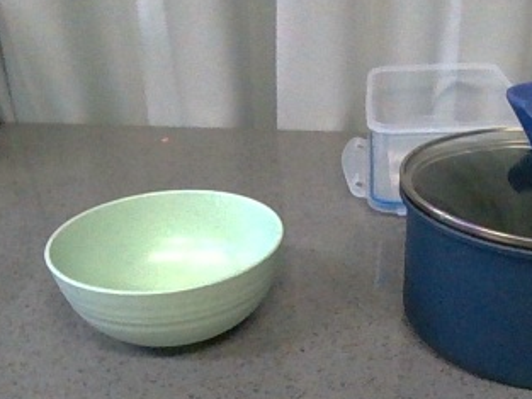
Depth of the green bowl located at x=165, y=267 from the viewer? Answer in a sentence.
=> The range from the camera to the green bowl located at x=165, y=267 is 17.6 in.
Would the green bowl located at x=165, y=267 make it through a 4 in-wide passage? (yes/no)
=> No.
